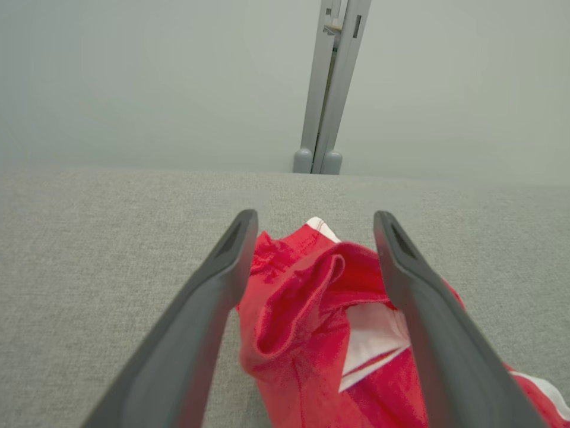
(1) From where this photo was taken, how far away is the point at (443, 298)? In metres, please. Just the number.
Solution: 0.068
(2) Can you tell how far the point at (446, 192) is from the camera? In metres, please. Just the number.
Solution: 0.341
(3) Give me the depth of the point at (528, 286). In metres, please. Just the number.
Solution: 0.234
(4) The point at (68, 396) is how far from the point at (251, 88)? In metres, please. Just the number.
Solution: 0.502
